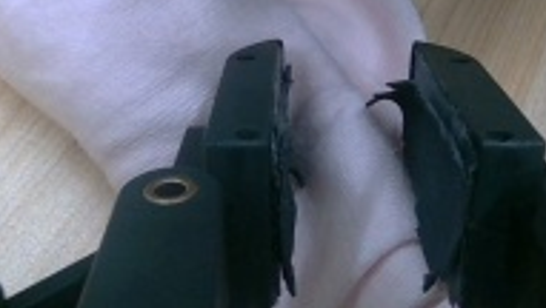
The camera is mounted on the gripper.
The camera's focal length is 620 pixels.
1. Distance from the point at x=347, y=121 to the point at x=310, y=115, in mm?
Roughly 6 millimeters.
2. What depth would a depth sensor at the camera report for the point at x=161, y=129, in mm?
Roughly 96 millimeters.
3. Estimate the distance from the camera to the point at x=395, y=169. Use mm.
Roughly 90 millimeters.
